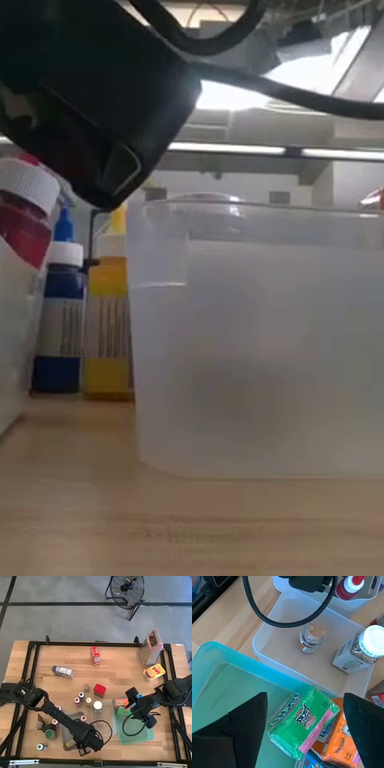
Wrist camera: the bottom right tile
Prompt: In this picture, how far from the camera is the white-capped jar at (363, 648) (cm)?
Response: 23.6 centimeters

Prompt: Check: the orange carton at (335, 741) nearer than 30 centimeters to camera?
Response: yes

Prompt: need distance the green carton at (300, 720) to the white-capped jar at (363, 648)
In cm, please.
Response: 13.8 centimeters

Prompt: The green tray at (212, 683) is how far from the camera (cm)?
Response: 29.2 centimeters

